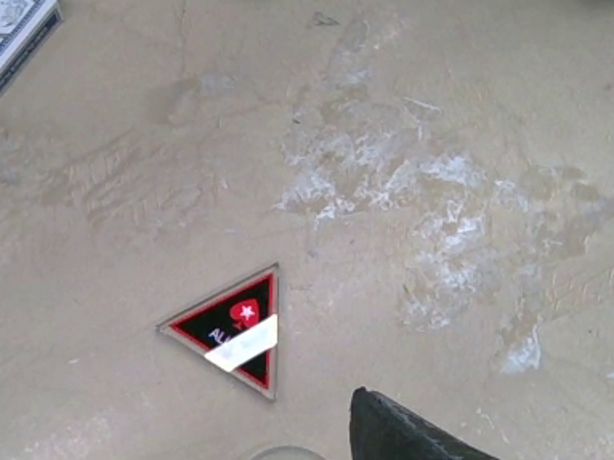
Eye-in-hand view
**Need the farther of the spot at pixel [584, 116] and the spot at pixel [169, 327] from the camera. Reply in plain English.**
Looking at the spot at pixel [584, 116] and the spot at pixel [169, 327], the one further back is the spot at pixel [584, 116].

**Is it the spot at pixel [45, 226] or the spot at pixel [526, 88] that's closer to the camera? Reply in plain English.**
Measured from the camera, the closer of the spot at pixel [45, 226] and the spot at pixel [526, 88] is the spot at pixel [45, 226].

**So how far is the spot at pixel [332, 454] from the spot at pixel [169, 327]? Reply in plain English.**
The vector from the spot at pixel [332, 454] to the spot at pixel [169, 327] has a length of 4.0 in.

